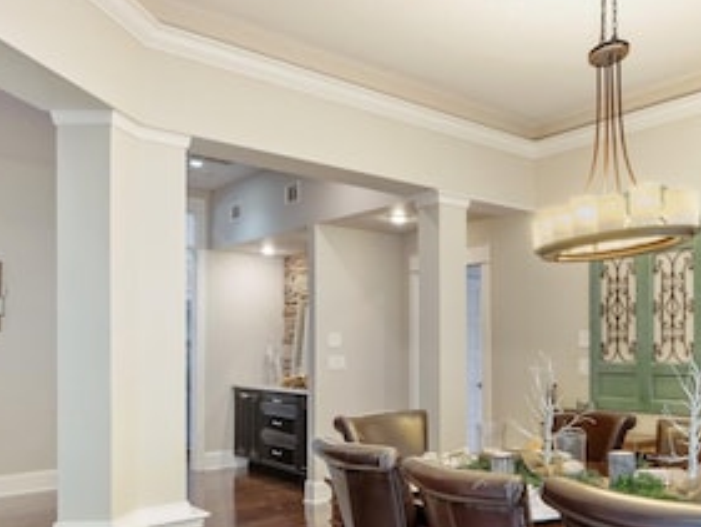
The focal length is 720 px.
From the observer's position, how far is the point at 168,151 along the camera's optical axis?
388cm

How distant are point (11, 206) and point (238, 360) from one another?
262 centimetres

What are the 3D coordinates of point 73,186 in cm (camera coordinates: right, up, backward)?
(-116, 32, -363)

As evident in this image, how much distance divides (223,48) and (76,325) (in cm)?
156

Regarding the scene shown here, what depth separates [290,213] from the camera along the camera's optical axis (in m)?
7.22

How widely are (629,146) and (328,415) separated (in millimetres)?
3508

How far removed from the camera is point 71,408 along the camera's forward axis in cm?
350

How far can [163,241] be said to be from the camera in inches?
150

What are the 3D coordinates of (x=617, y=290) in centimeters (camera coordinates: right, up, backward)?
(183, -18, -469)

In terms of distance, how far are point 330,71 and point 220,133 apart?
0.77 metres

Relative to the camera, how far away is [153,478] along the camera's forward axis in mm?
3691

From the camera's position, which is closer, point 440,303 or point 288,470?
point 440,303

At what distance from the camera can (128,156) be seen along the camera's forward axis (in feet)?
12.2

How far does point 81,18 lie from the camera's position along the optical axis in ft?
11.1

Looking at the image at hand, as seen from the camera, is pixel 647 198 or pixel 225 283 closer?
pixel 647 198

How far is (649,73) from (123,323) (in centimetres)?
314

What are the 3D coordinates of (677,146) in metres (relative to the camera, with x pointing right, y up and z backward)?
(2.05, 0.75, -4.29)

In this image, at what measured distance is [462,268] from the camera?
4.92 m

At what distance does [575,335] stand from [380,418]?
1946mm

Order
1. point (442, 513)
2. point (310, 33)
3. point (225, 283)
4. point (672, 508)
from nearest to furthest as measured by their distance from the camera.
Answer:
point (672, 508) < point (442, 513) < point (310, 33) < point (225, 283)

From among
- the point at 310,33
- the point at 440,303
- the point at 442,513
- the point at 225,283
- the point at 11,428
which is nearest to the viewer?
the point at 442,513

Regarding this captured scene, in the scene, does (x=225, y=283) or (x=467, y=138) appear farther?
(x=225, y=283)

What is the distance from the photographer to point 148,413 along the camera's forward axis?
3.69 meters
